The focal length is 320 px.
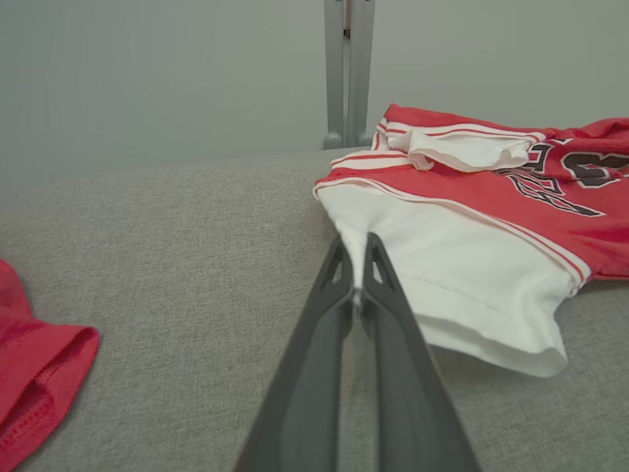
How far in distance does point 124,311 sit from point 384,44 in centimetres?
56.6

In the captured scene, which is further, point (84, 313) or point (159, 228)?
point (159, 228)

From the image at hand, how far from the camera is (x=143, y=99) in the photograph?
0.551 m

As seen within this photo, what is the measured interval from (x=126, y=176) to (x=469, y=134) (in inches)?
12.85

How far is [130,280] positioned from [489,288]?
0.200m

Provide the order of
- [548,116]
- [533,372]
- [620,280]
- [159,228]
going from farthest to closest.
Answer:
[548,116], [159,228], [620,280], [533,372]

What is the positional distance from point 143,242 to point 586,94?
0.933 metres

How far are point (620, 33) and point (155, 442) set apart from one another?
98.7 centimetres

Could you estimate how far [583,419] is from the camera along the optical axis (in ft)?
0.422

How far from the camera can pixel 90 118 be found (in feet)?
1.822

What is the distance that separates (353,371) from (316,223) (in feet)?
0.370

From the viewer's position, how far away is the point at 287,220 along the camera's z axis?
238 millimetres

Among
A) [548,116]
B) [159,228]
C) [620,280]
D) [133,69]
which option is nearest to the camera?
[620,280]

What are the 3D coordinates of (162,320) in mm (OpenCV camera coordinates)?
(-80, 45, 179)

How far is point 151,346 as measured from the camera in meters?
0.169

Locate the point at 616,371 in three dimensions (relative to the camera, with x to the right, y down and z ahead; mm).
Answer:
(149, 68, 141)

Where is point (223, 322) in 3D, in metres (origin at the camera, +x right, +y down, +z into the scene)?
(-0.047, 0.046, 0.176)

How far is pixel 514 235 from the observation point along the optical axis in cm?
16.2

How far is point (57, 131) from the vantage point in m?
0.559

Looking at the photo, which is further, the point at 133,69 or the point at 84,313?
the point at 133,69

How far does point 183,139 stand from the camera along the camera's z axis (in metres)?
0.608

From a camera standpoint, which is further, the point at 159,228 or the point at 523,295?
the point at 159,228

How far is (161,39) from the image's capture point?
0.498 metres
